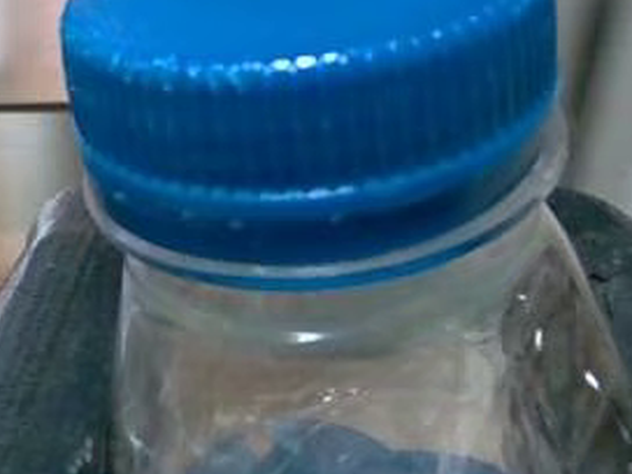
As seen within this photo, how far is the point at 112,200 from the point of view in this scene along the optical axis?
6.4 centimetres

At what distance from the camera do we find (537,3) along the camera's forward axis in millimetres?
58

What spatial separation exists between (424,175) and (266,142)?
0.033 ft

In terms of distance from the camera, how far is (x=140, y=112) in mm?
58

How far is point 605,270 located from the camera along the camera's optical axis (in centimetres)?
7.3

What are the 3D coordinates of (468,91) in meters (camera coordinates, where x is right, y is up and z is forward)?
(0.009, 0.009, 0.056)

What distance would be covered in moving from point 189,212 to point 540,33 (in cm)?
2.5

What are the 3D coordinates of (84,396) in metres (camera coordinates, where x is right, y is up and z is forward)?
(-0.015, -0.010, 0.062)

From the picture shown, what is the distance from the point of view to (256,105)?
0.178ft

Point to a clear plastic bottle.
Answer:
(331, 340)

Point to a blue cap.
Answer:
[312, 68]

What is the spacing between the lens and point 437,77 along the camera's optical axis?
55mm

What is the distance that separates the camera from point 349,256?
0.061 m

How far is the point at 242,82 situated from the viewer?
0.054 m
